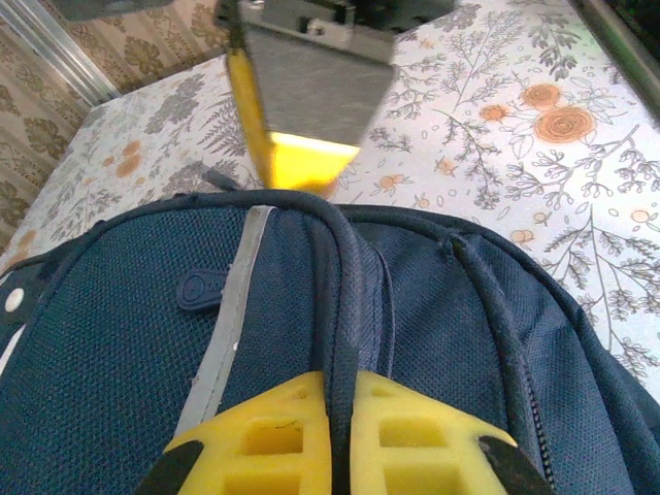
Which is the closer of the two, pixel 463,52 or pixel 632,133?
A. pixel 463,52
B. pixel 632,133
B.
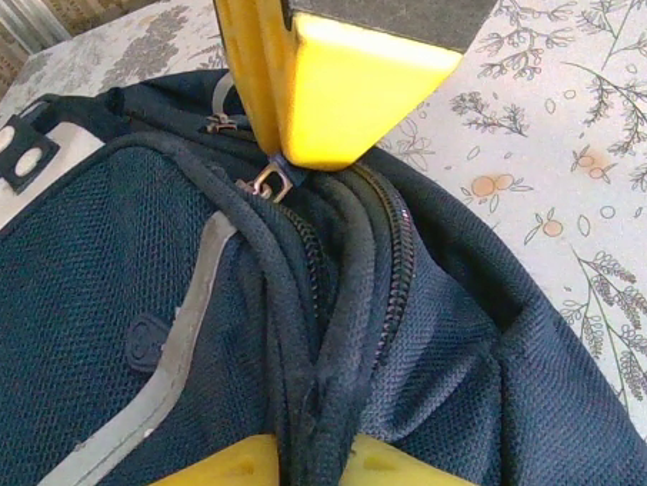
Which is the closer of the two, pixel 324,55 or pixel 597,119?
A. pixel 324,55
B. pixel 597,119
A.
